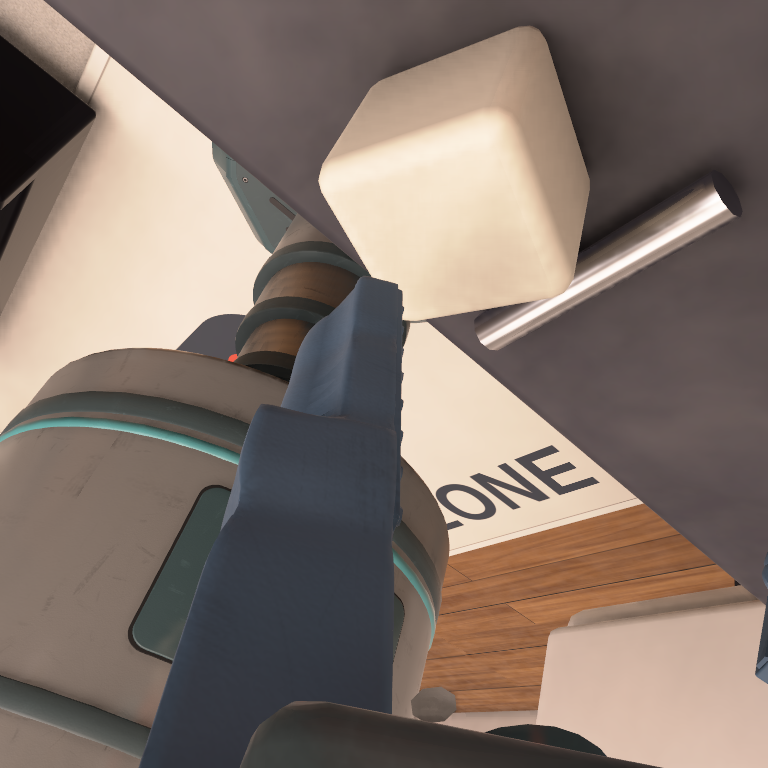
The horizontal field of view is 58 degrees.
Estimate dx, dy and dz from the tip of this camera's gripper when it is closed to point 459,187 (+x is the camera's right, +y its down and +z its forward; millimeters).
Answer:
(16, -35, -3)

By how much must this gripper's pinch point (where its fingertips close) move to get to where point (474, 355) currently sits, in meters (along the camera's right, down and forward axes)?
(0.034, -0.003, 0.109)

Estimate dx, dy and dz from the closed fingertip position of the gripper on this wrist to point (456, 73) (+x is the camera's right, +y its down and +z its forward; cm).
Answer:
(1.6, -6.5, 0.9)

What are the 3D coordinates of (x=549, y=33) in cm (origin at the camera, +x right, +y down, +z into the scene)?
(4.0, -8.5, 16.7)

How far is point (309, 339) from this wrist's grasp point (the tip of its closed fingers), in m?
0.023

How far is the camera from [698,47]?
16.0cm

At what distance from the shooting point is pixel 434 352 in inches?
52.35

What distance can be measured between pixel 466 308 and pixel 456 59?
0.197ft

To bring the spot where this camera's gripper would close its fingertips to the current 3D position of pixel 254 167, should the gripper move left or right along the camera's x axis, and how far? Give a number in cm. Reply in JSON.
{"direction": "left", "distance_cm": 4.2}

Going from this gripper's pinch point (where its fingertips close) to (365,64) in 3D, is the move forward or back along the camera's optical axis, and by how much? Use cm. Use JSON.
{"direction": "forward", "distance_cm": 3.6}

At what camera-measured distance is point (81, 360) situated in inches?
17.85

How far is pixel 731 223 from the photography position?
0.190 metres

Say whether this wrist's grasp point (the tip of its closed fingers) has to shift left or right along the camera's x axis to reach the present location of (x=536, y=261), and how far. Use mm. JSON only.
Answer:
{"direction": "right", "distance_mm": 34}

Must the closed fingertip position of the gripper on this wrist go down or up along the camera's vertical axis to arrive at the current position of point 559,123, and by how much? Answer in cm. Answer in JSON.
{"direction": "up", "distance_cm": 5.5}

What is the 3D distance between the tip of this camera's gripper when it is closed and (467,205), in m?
0.036

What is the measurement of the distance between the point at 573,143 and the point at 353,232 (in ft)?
0.201

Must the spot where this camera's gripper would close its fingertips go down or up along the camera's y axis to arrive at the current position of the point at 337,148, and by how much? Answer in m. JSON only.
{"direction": "up", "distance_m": 0.048}

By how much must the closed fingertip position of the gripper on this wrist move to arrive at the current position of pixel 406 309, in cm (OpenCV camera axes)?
(0.5, -1.2, 2.9)

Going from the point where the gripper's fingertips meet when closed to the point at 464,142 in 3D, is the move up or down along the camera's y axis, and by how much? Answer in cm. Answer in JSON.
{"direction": "up", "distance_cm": 4.2}

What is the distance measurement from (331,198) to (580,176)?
0.216 ft
